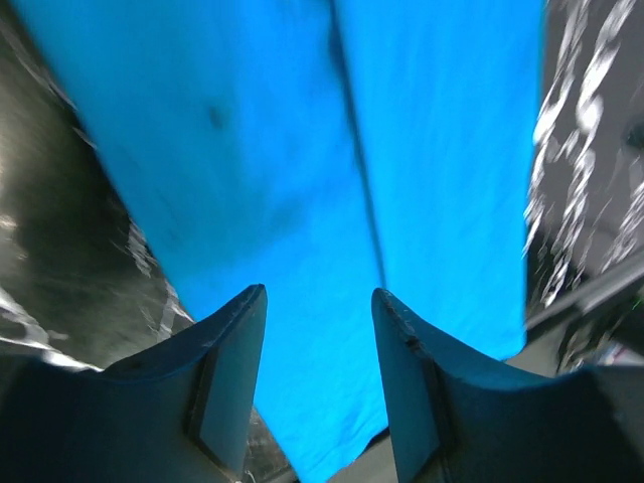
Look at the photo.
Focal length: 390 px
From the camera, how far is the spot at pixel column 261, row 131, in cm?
Its depth is about 14.6 centimetres.
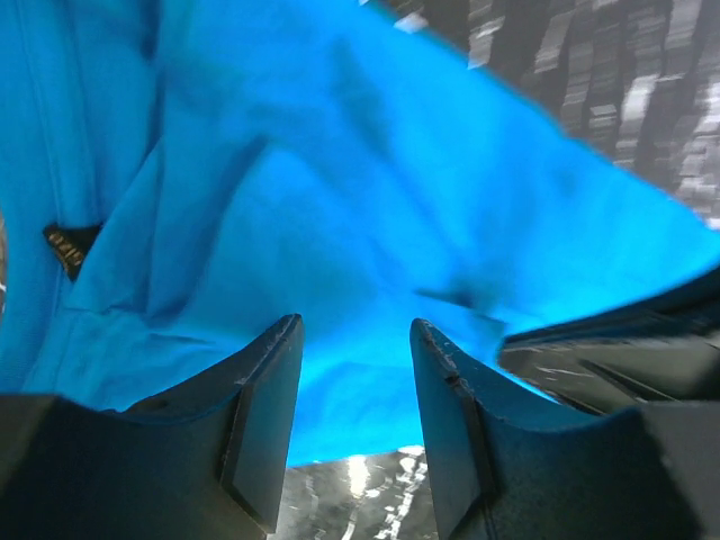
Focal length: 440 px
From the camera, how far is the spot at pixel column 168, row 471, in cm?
Its depth is about 5.2 centimetres.
